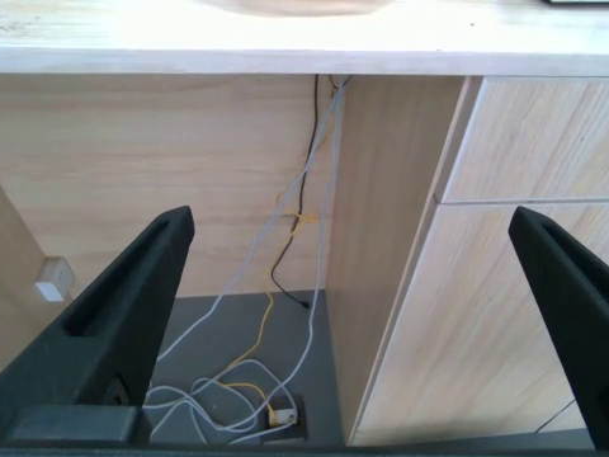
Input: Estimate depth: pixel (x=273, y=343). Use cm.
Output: Approximately 115.2 cm
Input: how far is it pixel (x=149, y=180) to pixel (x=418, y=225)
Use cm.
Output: Approximately 70.4 cm
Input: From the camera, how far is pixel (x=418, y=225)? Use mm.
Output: Approximately 447 mm
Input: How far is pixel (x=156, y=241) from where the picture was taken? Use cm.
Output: Approximately 11.1 cm
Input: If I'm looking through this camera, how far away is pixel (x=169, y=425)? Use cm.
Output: Approximately 102.5 cm
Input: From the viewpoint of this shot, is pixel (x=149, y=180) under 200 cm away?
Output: Yes
